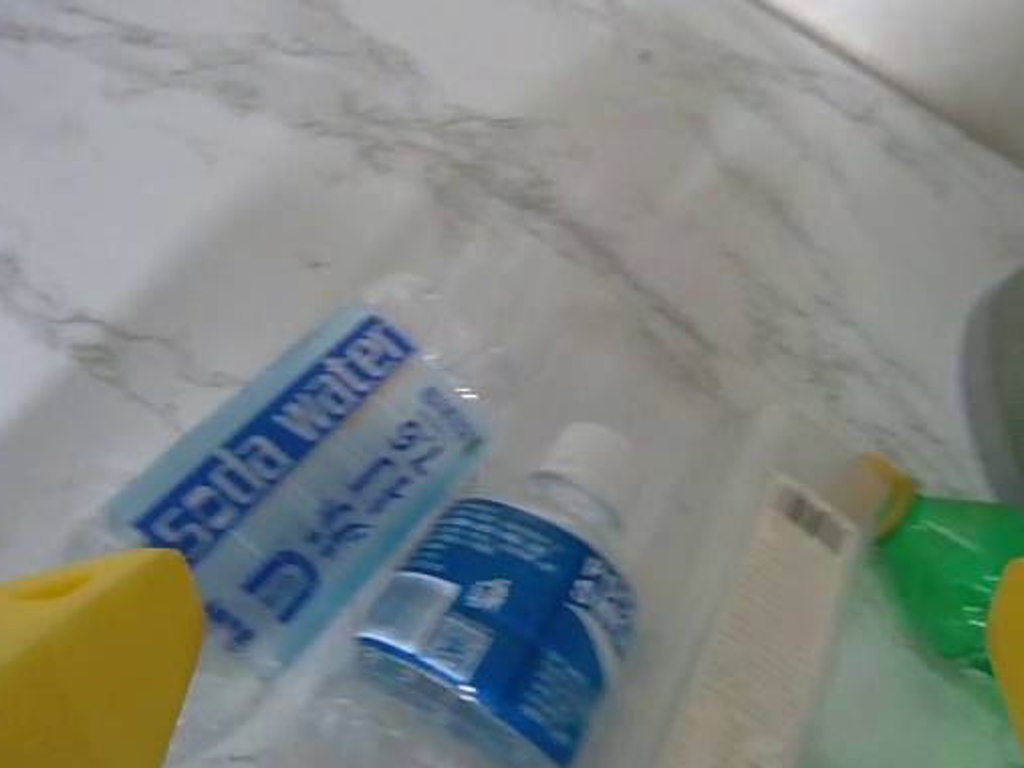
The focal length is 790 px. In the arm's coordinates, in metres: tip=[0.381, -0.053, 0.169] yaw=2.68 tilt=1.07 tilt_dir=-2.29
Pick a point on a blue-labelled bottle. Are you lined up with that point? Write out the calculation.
Blue-labelled bottle: at (498, 627)
Spot straight below the gripper: (382, 682)
Gap right in the image ≈ 0.022 m
Gap up in the image ≈ 0.012 m
Image right, in the arm's axes = (cos(yaw), sin(yaw)) = (cos(2.68), sin(2.68)) = (-0.895, 0.445)
Image up, in the arm's axes = (-sin(yaw), cos(yaw)) = (-0.445, -0.895)
Move = gap right × image right + gap up × image up = 0.022 × (-0.895, 0.445) + 0.012 × (-0.445, -0.895) = (-0.025, -0.001) m
Goal = tip + move = (0.381, -0.053) + (-0.025, -0.001) = (0.356, -0.054) m
Length of the move = √((-0.025)² + (-0.001)²) = 0.025 m
Lined up (within 0.02 m)? 0.025 ≥ 0.02, so no
